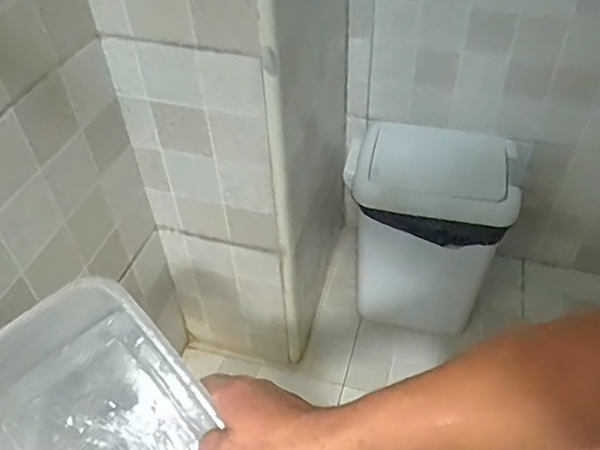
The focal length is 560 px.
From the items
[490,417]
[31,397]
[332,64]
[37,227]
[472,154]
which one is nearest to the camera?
[490,417]

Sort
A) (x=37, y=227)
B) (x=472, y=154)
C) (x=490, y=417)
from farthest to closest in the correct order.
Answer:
1. (x=472, y=154)
2. (x=37, y=227)
3. (x=490, y=417)

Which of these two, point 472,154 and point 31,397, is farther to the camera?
point 472,154

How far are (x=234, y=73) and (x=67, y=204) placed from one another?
0.24 m

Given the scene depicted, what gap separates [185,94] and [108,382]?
12.87 inches

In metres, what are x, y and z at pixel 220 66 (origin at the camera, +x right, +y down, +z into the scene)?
(-0.086, -0.173, 0.612)

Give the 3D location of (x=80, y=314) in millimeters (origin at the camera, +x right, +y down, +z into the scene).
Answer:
(-209, 85, 541)

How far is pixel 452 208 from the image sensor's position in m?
0.80

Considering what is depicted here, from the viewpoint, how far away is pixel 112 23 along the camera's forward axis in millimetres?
622

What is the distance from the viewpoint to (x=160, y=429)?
0.53 m

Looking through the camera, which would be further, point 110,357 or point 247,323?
point 247,323

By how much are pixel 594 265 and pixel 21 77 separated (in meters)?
1.20

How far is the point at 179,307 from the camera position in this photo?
3.196ft

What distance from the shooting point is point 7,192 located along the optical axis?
0.55 metres

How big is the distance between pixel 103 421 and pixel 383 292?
58.8cm

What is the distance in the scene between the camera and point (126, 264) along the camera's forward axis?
2.538 ft

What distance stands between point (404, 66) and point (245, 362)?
0.61 meters

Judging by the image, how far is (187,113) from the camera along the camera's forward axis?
0.67 m

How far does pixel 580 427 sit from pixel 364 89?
777mm

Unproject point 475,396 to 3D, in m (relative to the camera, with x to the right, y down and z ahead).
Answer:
(0.117, 0.114, 0.364)

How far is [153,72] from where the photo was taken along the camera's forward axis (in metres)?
0.65

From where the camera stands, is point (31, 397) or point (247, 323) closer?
point (31, 397)

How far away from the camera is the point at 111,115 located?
0.71 meters
